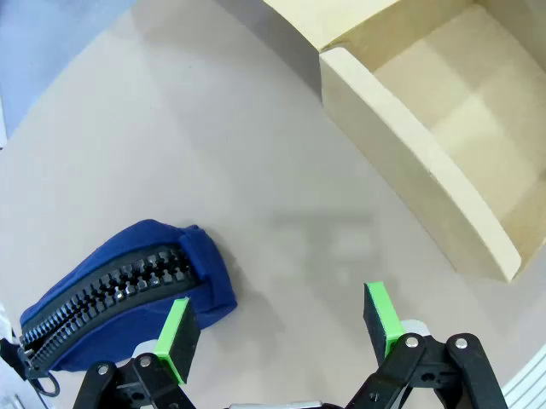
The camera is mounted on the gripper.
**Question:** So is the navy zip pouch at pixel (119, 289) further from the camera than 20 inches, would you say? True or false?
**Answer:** False.

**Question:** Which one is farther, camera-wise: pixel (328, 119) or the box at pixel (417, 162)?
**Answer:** Pixel (328, 119).

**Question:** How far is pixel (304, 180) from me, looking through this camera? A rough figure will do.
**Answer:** 10 inches.

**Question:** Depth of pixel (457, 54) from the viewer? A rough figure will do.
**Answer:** 10 inches.

